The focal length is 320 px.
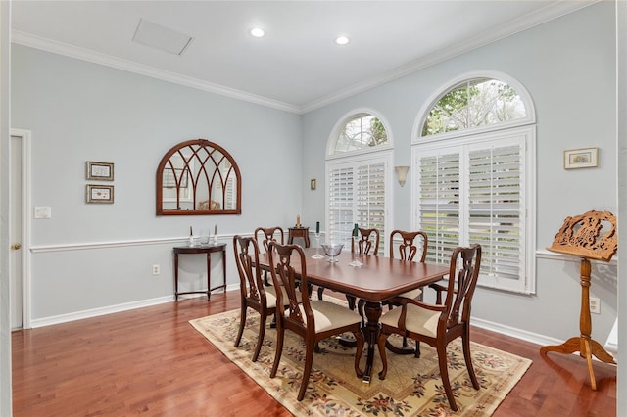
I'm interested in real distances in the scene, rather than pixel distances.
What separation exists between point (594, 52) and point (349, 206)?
305cm

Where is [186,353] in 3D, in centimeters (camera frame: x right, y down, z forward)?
(-108, 124, 271)

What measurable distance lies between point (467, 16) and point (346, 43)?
3.80 feet

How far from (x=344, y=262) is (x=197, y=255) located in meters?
2.39

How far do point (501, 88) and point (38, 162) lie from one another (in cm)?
483

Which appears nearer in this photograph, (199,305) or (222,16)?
(222,16)

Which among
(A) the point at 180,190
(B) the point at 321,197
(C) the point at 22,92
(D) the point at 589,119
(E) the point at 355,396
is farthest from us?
(B) the point at 321,197

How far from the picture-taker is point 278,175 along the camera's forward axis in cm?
532

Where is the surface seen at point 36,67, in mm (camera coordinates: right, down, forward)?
(-2864, -1465, 3281)

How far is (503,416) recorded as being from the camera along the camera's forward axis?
1.92 meters

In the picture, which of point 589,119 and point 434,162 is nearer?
point 589,119

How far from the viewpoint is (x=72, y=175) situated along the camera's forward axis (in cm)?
349

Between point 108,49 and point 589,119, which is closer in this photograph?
point 589,119

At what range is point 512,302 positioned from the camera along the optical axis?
10.1 ft

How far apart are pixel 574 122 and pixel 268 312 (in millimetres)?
3043

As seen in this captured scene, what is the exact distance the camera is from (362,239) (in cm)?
368

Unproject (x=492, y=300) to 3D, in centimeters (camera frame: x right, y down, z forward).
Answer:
(181, 93, 322)

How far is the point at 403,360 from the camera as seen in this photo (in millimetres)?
2551

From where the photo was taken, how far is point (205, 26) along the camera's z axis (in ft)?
10.0

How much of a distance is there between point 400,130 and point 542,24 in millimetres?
1661

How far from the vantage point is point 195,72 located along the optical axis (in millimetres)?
4082

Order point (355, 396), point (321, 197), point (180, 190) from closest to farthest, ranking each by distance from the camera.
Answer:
point (355, 396) < point (180, 190) < point (321, 197)

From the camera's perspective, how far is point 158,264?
13.4 feet
